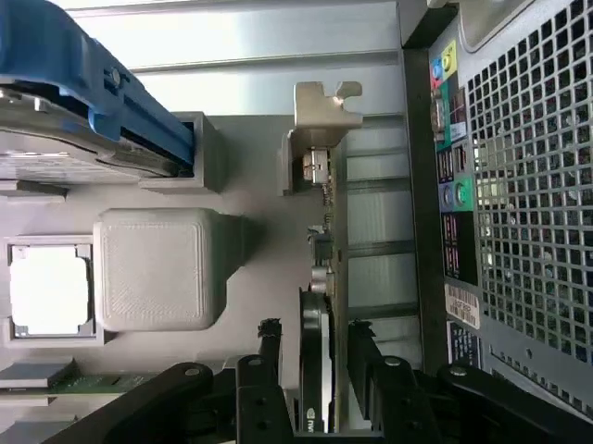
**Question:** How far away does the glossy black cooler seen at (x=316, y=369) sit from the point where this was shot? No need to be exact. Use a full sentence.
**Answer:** The camera sees the glossy black cooler seen at (x=316, y=369) at a depth of 0.15 m.

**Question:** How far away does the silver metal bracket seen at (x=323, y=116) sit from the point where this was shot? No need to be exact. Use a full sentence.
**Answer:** The camera sees the silver metal bracket seen at (x=323, y=116) at a depth of 0.10 m.

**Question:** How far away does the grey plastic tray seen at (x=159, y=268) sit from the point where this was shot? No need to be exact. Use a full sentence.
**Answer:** The camera sees the grey plastic tray seen at (x=159, y=268) at a depth of 0.08 m.

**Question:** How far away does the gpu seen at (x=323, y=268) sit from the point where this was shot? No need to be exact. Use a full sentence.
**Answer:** The camera sees the gpu seen at (x=323, y=268) at a depth of 0.15 m.

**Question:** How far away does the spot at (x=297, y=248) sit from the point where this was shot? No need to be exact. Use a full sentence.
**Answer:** The camera sees the spot at (x=297, y=248) at a depth of 0.22 m.

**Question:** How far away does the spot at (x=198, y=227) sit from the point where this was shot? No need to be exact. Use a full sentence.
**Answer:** The camera sees the spot at (x=198, y=227) at a depth of 0.08 m.

